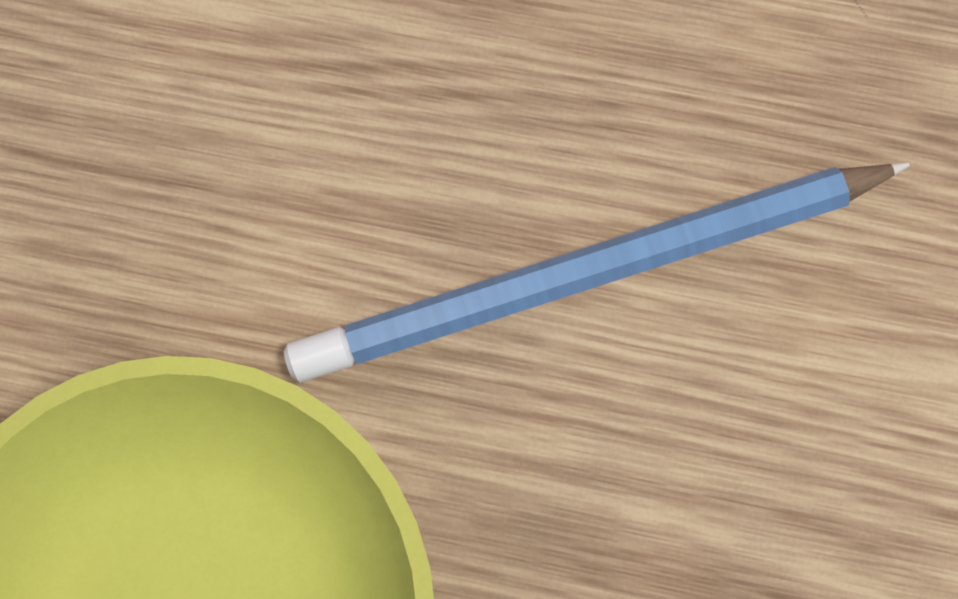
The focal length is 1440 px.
If I'm looking through this camera, how far away is the pencil near 581,269 in centimeters?
Answer:
Approximately 25.6 centimetres.
Q: distance between the spot at 327,496 and the pencil near 581,269 in centimeters?
Answer:
roughly 6.0 centimetres
At what distance from the camera does the spot at 112,275 appear in centimeters?
Answer:
Roughly 26.7 centimetres from the viewpoint.
